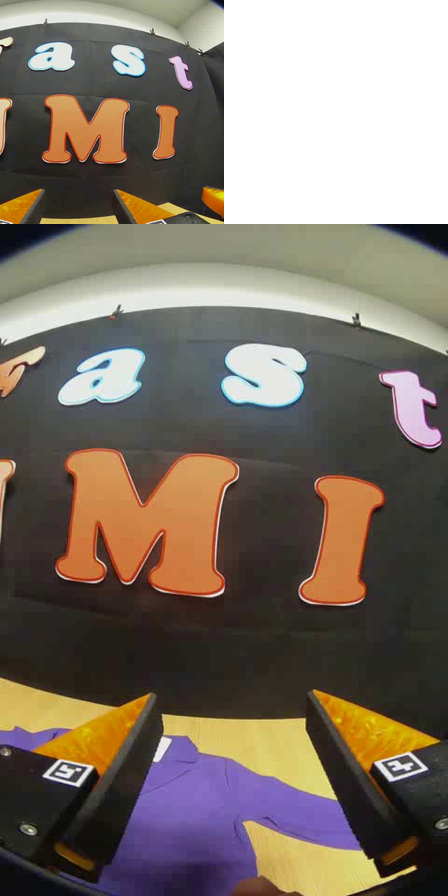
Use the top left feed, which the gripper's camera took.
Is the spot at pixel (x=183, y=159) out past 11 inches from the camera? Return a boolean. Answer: true
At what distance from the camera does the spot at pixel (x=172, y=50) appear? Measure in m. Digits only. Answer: 0.86
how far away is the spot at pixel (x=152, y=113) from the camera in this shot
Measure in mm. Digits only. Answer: 688
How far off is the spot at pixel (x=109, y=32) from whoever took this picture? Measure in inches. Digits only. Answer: 29
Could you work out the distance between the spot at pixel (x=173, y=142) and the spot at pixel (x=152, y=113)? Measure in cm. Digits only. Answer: 21
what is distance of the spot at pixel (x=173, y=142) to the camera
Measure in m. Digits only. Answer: 0.70
